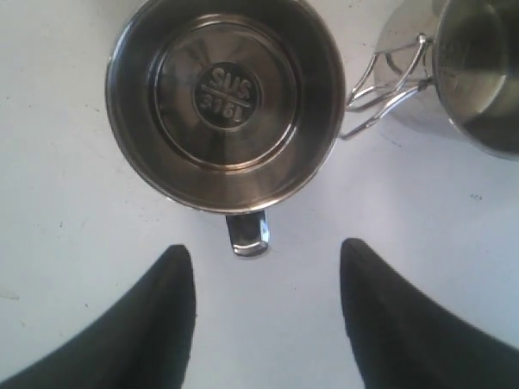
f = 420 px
Prompt: State the lateral offset of the mug @ column 225, row 96 with respect to the gripper tips.
Response: 1.6 centimeters to the left.

Prompt: Determine the axial distance between the fingertips and the mug @ column 225, row 96.
A: 8.0 centimeters
B: 11.8 centimeters
Response: B

Prompt: Based on the wrist camera, what up or down move of the end effector aligns it with the mug @ column 225, row 96?
A: 4.1 centimeters down
B: 4.1 centimeters up
Response: B

